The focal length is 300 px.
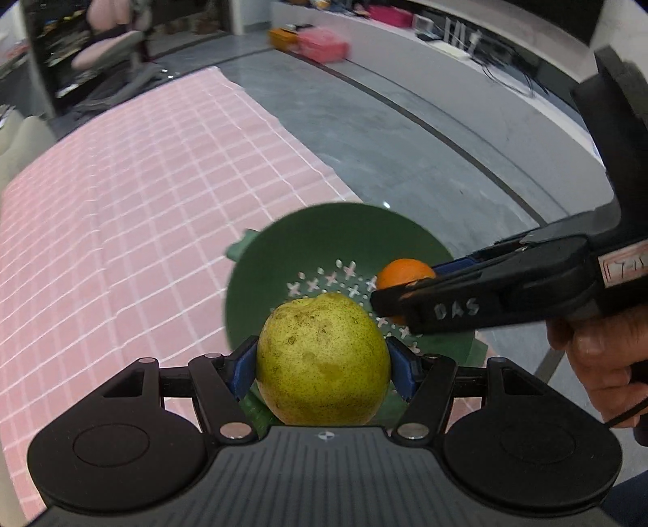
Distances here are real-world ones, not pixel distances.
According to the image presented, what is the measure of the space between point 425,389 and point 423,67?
1.635 meters

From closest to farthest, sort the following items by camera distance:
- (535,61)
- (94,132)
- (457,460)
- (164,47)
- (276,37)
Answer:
1. (457,460)
2. (94,132)
3. (535,61)
4. (276,37)
5. (164,47)

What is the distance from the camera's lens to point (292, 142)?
439mm

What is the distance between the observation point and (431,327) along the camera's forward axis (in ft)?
0.365

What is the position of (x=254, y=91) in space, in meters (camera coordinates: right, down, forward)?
(-0.367, -0.920, 1.331)

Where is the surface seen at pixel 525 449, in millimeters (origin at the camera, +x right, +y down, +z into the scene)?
(42, 38, 45)

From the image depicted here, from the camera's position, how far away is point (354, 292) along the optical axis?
0.308 metres

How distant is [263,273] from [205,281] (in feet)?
0.286

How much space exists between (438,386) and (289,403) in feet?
0.180

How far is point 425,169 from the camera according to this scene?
104.2 cm

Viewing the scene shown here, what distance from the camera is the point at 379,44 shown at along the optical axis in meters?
1.334

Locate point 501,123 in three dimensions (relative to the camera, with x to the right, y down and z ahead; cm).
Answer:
(79.1, -66.3, 107.9)

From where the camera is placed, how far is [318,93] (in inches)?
52.10

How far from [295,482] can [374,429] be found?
0.076 feet

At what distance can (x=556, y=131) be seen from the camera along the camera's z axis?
0.868 m

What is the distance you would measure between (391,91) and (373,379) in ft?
5.395

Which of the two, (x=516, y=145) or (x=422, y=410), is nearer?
(x=422, y=410)

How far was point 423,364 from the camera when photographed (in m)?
0.100

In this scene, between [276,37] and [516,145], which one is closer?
[516,145]

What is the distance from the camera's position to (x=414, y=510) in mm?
37

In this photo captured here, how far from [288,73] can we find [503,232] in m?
1.408

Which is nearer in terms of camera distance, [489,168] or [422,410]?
[422,410]

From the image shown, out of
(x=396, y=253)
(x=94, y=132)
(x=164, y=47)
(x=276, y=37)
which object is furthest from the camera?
(x=164, y=47)
